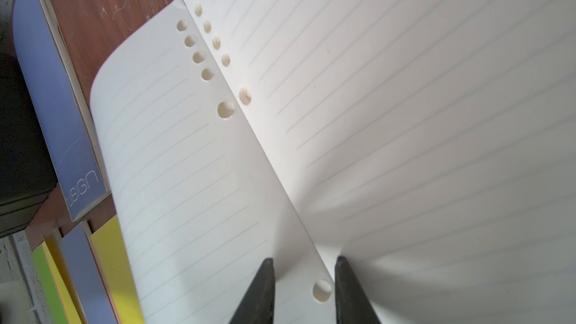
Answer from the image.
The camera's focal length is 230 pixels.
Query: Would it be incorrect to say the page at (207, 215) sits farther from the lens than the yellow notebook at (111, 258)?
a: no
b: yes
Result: b
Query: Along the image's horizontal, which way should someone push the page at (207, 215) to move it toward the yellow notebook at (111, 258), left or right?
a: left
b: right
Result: a
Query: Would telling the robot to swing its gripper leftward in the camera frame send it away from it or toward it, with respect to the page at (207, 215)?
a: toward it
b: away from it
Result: a
